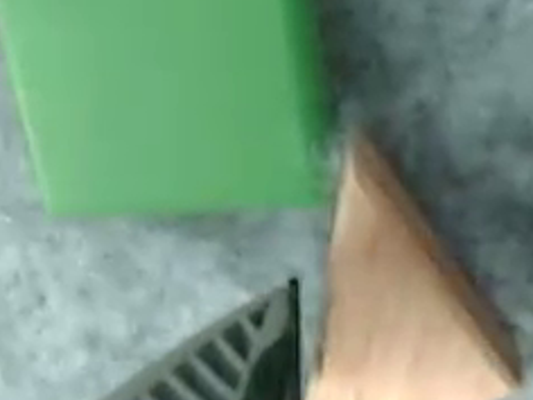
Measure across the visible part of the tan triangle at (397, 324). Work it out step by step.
Real size ≈ 2.1 cm
Edges: (329, 314), (516, 343)
Size in the image = √((516 - 329)² + (343 - 314)²) = 189 px
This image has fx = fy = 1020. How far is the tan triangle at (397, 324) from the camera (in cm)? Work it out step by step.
Depth = focal length · real size / size in the image = 1020 · 2.1 / 189 = 11.3 cm
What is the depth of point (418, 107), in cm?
10.6
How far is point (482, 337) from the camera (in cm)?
10.8
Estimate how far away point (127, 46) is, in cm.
10.4
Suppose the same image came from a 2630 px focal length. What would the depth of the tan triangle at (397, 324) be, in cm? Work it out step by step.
Depth = focal length · real size / size in the image = 2630 · 2.1 / 189 = 29.2 cm
